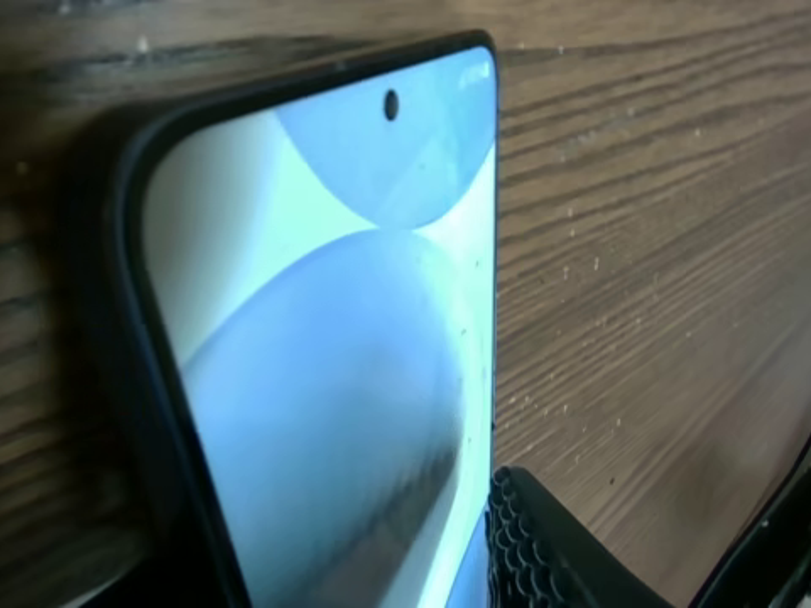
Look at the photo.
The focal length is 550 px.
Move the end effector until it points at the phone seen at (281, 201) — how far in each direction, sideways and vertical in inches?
left 0.4 inches; up 2.1 inches
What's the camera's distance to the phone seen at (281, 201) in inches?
2.6 inches
